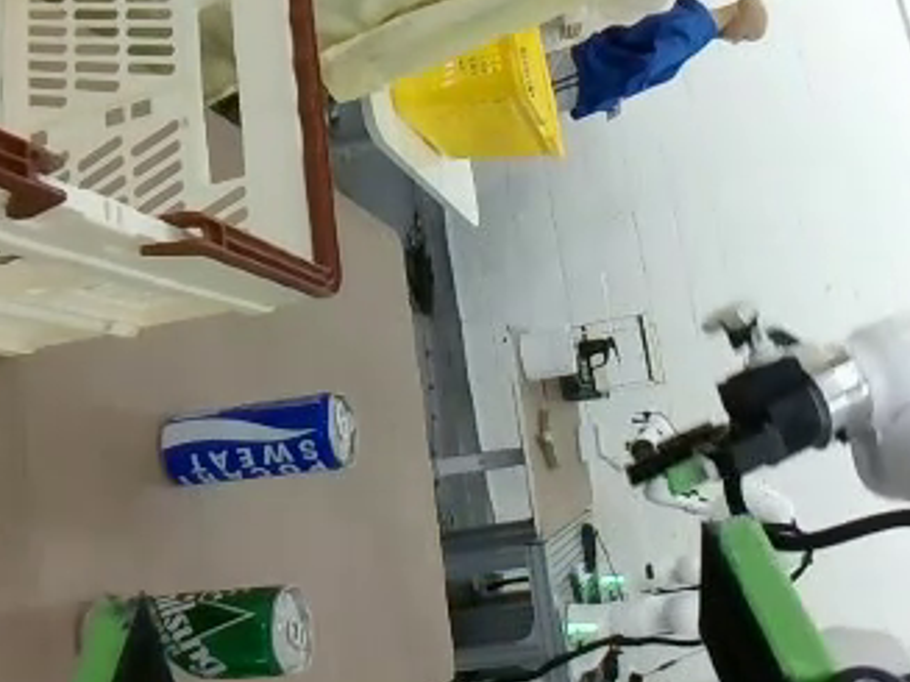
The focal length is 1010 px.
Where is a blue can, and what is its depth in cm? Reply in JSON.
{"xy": [293, 438], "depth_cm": 66.8}
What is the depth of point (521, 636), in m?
2.911
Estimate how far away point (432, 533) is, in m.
1.256
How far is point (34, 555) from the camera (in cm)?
53.4
